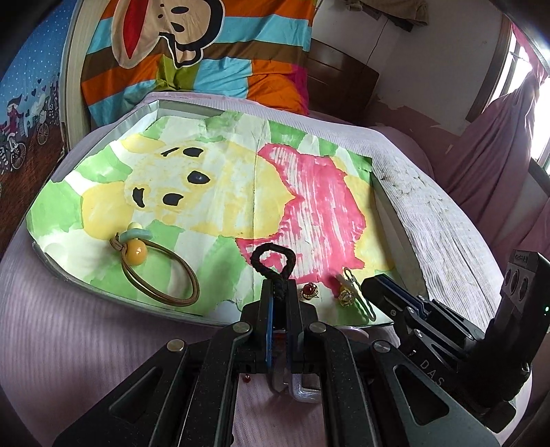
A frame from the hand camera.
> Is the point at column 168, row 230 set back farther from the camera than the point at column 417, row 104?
No
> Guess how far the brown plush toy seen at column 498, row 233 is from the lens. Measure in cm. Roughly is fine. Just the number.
No brown plush toy in view
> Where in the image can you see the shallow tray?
column 110, row 137
